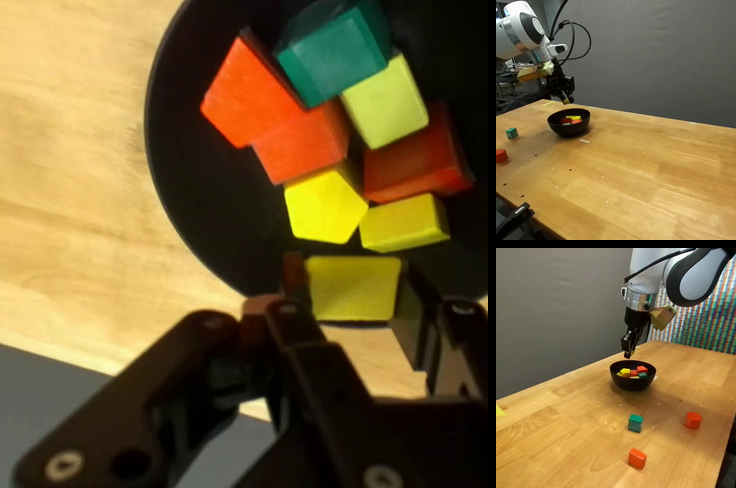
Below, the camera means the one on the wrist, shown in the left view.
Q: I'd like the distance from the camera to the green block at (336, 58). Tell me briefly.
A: Depth: 0.193m.
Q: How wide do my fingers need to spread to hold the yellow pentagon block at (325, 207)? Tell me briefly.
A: About 0.037m, judging by the image.
